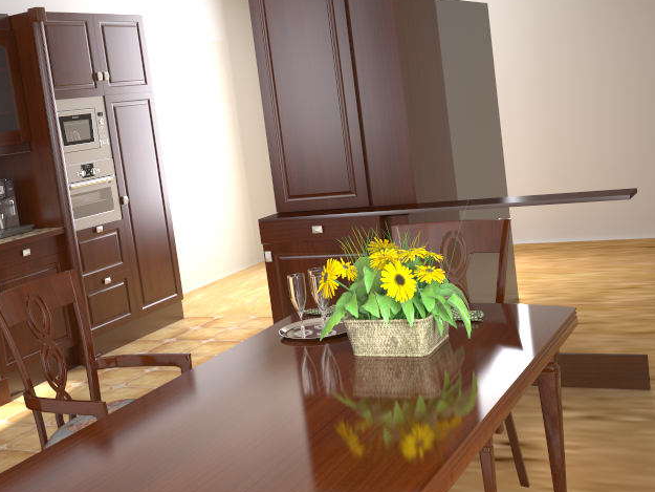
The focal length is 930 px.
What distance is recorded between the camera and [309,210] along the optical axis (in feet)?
14.8

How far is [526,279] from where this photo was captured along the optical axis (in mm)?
6186

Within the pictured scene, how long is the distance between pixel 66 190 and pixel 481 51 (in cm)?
247

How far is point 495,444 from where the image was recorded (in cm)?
348

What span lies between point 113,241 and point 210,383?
3764mm

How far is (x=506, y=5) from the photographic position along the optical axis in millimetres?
7243

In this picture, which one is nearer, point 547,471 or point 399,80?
point 547,471

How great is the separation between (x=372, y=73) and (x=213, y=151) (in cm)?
357

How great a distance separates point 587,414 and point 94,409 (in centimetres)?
217

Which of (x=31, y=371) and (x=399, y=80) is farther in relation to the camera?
(x=31, y=371)

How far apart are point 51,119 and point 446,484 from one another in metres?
4.14

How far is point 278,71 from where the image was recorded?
443cm

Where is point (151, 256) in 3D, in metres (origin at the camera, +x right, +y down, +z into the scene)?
(-1.13, 0.07, 5.89)

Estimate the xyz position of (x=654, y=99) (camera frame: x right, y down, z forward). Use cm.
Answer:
(238, -107, 692)

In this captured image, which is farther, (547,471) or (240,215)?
(240,215)

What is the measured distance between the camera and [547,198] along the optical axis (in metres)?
3.87

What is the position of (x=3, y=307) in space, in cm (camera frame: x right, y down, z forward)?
(-83, 16, 232)

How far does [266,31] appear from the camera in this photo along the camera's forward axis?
4.42 meters

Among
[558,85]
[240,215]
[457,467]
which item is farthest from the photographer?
[240,215]

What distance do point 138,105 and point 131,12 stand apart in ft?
4.07

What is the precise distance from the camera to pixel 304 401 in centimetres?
177

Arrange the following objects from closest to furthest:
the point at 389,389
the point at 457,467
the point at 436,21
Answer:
the point at 457,467
the point at 389,389
the point at 436,21

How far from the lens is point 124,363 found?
2.58 m
